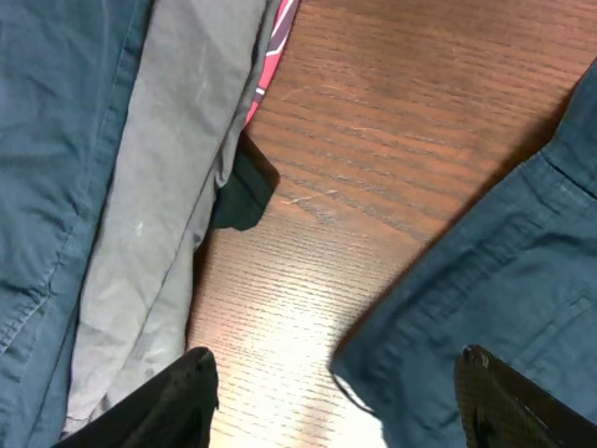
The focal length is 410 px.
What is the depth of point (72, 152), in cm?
24.5
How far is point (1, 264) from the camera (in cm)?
25.4
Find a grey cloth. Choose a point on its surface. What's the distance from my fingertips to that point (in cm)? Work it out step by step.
Where the fingertips would meet: at (333, 367), depth: about 9.5 cm
Grey cloth: at (199, 74), depth: about 24.4 cm
Forward = object depth - fingertip depth = 24.4 - 9.5 = 14.9 cm
Right of the fingertips: about -8.2 cm
Down from the fingertips: about -12.5 cm
Total distance = sqrt(forward^2 + right^2 + down^2) = sqrt(14.9^2 + (-8.2)^2 + (-12.5)^2) = 21.1 cm
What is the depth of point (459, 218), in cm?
27.8
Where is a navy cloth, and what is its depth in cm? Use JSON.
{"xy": [575, 278], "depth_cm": 27.7}
